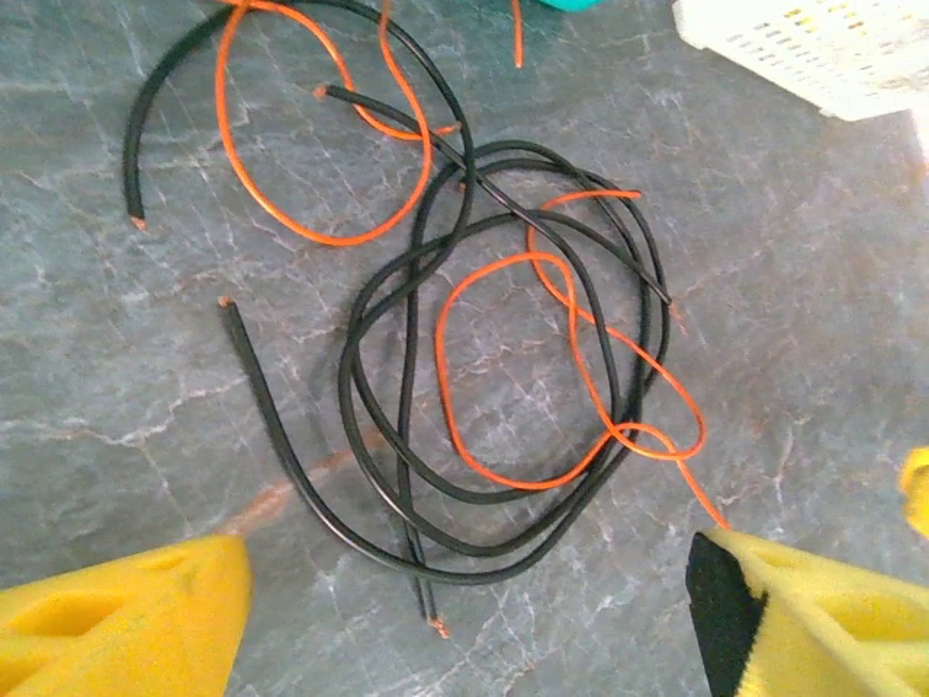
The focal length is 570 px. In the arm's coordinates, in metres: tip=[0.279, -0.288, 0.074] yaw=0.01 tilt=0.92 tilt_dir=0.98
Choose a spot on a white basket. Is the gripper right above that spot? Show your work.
White basket: at (852, 57)
Going straight down, the gripper lands at: (322, 543)
Error right in the image: about 0.256 m
Error up in the image: about 0.231 m
Image right, in the arm's axes = (cos(yaw), sin(yaw)) = (cos(0.01), sin(0.01)) = (1.000, 0.010)
Image up, in the arm's axes = (-sin(yaw), cos(yaw)) = (-0.010, 1.000)
Move = error right * image right + error up * image up = 0.256 * (1.000, 0.010) + 0.231 * (-0.010, 1.000) = (0.254, 0.234) m
Target = tip + move = (0.279, -0.288) + (0.254, 0.234) = (0.533, -0.054) m
Length of the move = sqrt(0.254^2 + 0.234^2) = 0.345 m
Lined up (within 0.02 m)? 0.345 >= 0.02, so no
